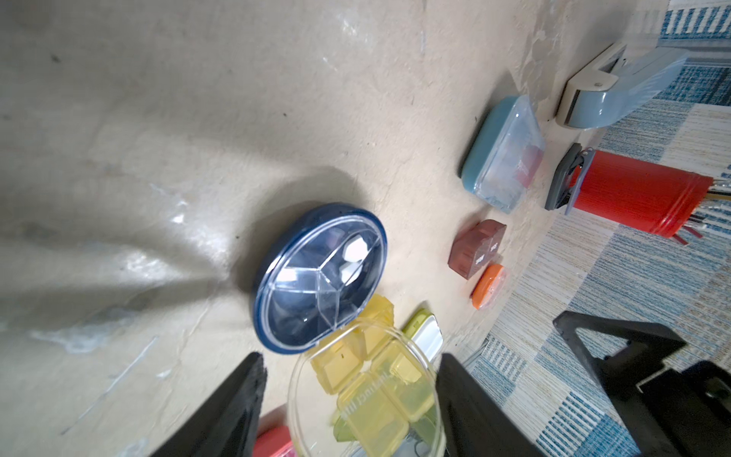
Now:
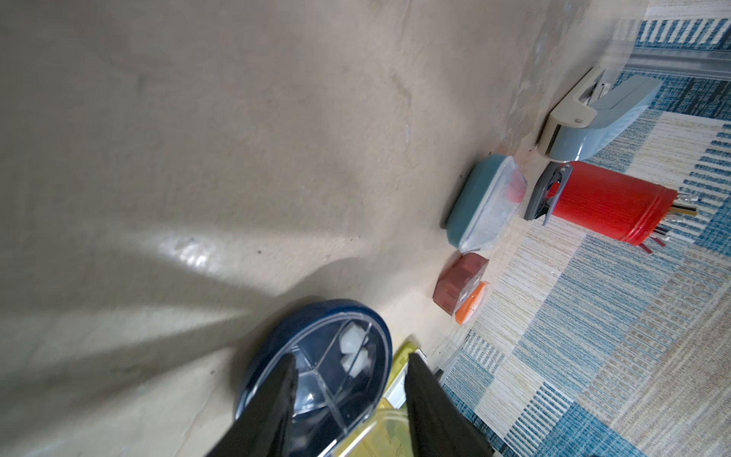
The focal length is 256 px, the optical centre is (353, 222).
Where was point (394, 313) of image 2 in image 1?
[408, 261]
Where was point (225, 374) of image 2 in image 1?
[248, 247]
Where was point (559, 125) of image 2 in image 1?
[578, 90]
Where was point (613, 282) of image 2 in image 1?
[645, 283]
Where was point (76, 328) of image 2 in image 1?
[132, 122]
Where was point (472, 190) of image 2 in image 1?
[487, 135]
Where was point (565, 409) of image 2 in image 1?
[596, 422]
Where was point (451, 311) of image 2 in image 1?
[467, 275]
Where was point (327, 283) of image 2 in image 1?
[345, 186]
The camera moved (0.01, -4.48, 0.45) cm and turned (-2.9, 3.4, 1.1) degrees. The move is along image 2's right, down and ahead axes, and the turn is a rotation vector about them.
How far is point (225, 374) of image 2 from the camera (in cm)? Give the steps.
In image 1: (248, 247)
Lens distortion: small, but non-square pixels can throw off triangulation
Estimated depth ~ 8.8 cm
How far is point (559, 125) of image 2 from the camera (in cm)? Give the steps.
In image 1: (578, 90)
Lens distortion: small, but non-square pixels can throw off triangulation
Estimated depth ~ 24.6 cm
